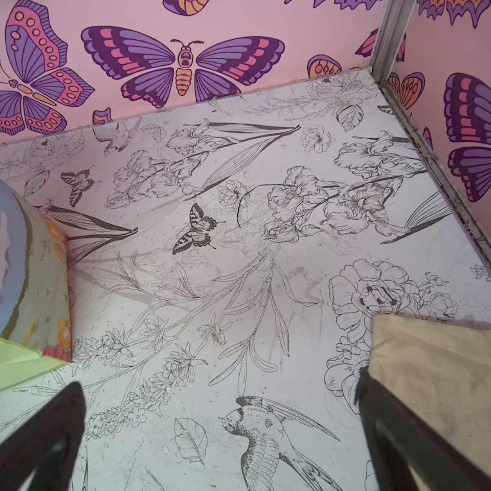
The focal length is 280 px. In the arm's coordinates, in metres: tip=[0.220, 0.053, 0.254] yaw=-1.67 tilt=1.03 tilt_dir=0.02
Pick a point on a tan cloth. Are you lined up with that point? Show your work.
Tan cloth: at (444, 367)
Going straight down, the gripper lands at: (264, 418)
Offset right in the picture ≈ 0.187 m
Offset up in the picture ≈ 0.044 m
Picture right, in the arm's axes = (cos(yaw), sin(yaw)) = (cos(-1.67), sin(-1.67)) = (-0.099, -0.995)
Picture up, in the arm's axes = (-sin(yaw), cos(yaw)) = (0.995, -0.099)
Move = offset right * picture right + offset up * picture up = 0.187 * (-0.099, -0.995) + 0.044 * (0.995, -0.099) = (0.025, -0.190) m
New position = tip + move = (0.220, 0.053) + (0.025, -0.190) = (0.245, -0.137) m
Length of the move = sqrt(0.025^2 + (-0.190)^2) = 0.192 m
Lined up (within 0.02 m)? 0.192 >= 0.02, so no
